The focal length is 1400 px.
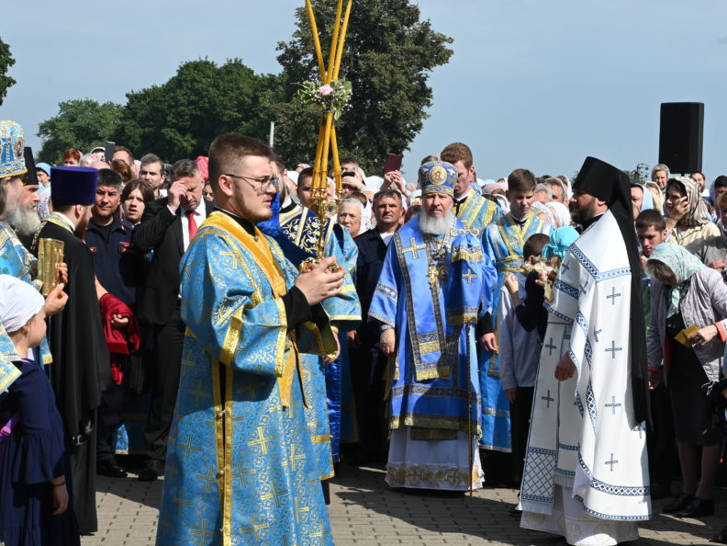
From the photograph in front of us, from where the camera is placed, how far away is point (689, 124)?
19542 mm

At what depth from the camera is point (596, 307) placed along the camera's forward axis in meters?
8.45

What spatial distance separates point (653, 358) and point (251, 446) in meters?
4.94

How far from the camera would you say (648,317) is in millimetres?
9006

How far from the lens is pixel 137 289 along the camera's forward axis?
11097 mm

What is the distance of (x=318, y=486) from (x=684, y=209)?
7.23 meters

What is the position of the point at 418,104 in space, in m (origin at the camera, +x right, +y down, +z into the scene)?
(2.13, -6.53, 54.54)

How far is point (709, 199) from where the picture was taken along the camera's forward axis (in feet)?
57.5

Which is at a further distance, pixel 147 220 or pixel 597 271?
pixel 147 220

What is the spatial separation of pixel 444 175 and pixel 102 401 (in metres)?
3.35

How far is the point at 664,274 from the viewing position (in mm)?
9467

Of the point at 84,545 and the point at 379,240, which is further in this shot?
the point at 379,240

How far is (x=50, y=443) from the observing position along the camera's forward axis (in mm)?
5815

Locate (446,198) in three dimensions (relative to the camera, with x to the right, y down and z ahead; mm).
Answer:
(626, -563, 10562)

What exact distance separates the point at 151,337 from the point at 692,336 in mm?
4285

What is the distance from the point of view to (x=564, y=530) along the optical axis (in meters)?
8.64

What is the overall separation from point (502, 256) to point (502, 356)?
816 mm

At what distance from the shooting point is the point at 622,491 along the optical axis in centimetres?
838

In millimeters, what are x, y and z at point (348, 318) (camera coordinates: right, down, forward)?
(-62, 189, 5835)

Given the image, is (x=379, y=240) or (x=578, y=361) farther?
(x=379, y=240)

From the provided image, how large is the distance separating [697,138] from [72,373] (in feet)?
45.9
